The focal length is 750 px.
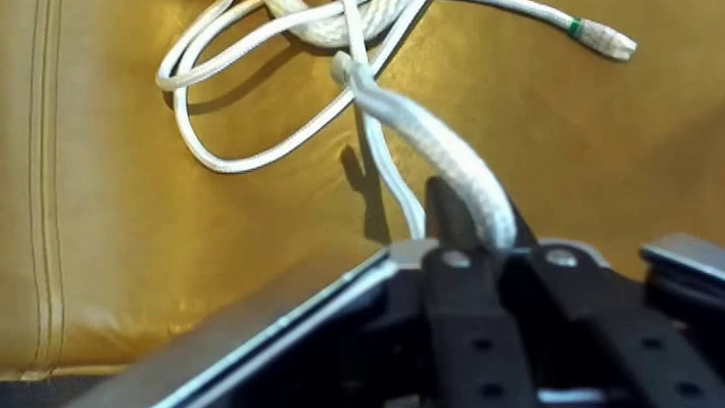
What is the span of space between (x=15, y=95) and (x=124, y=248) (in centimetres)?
9.2

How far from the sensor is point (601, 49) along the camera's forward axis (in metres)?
0.392

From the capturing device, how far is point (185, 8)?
39.9 cm

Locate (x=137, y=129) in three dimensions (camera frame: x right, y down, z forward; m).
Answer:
(-0.119, -0.039, 0.389)

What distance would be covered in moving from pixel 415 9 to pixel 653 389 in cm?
32.3

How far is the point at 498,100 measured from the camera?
39.4 cm

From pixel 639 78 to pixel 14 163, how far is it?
31.7 centimetres

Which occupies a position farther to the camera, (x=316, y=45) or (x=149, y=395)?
(x=316, y=45)

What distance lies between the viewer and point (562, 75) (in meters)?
0.394

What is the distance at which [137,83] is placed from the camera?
39.1 centimetres

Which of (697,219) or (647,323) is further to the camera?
(697,219)

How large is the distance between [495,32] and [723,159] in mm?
133

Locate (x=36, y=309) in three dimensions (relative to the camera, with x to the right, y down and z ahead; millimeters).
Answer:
(-148, 47, 340)

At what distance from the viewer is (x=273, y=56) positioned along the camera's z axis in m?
0.397

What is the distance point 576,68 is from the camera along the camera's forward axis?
0.394m

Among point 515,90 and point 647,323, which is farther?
point 515,90

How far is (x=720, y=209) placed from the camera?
15.24 inches
